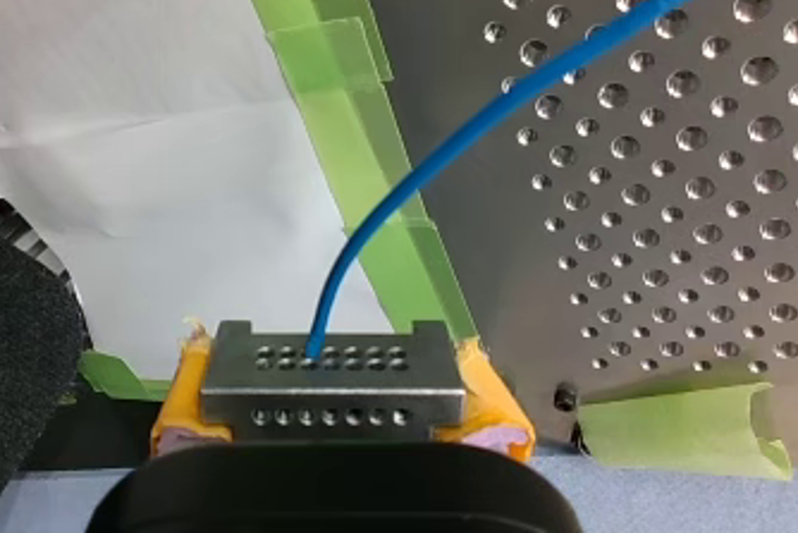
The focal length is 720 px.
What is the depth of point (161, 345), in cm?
48.2
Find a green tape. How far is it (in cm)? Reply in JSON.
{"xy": [682, 431], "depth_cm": 31.3}
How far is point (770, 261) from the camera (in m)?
0.251
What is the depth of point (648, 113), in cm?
23.2
